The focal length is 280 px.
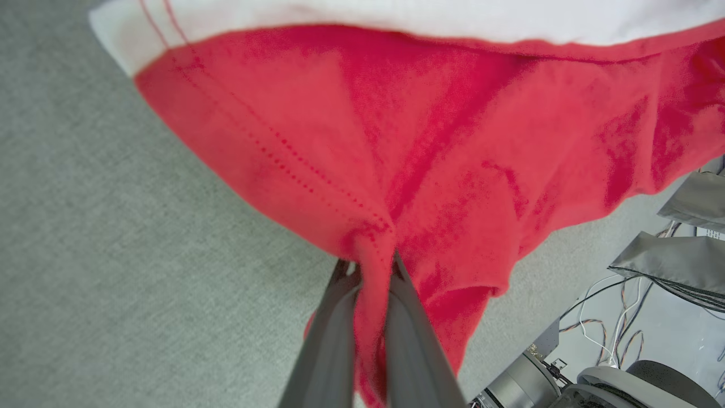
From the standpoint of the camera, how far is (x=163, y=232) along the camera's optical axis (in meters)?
0.12

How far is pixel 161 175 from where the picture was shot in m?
0.11

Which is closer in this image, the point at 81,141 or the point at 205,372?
the point at 81,141

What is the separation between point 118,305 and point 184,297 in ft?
0.09

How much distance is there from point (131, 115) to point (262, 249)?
0.248 ft

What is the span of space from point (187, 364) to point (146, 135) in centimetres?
10.6

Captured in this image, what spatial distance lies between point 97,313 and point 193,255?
0.156ft

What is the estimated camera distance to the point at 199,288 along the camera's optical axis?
124mm

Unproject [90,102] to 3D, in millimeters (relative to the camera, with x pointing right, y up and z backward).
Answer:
(-105, 37, -104)

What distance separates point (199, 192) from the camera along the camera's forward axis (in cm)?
11.8

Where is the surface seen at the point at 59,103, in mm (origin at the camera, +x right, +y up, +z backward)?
(-117, 36, -101)

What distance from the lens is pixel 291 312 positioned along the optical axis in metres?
0.14

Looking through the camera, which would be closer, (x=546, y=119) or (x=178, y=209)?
(x=178, y=209)

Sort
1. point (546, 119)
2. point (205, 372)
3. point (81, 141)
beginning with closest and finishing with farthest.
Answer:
point (81, 141) → point (205, 372) → point (546, 119)

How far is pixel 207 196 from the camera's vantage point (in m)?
0.12

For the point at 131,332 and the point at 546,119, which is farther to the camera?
the point at 546,119

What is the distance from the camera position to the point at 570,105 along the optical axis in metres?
0.16

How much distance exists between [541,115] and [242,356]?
205 mm

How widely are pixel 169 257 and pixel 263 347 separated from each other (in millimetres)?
62

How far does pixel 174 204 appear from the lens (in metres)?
0.12

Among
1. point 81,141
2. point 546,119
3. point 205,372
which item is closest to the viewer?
point 81,141

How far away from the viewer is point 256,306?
0.13m

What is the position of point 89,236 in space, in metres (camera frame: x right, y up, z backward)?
(-0.111, -0.016, -0.110)
